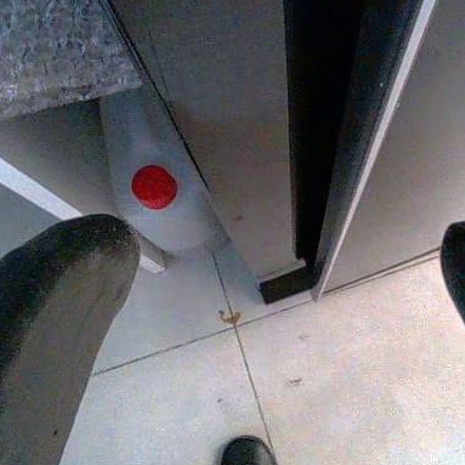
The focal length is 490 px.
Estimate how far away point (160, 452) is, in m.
0.635
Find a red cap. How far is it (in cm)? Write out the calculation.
Pixel: (154, 187)
Opposite edges: (138, 171), (169, 203)
Size in pixels = √((169 - 138)² + (203 - 171)²) = 45 px
True size ≈ 4.7 cm
Distance = focal length · true size / size in pixels = 490 · 4.7 / 45 = 51.2 cm
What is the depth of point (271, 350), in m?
0.667
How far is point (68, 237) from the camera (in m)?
0.082
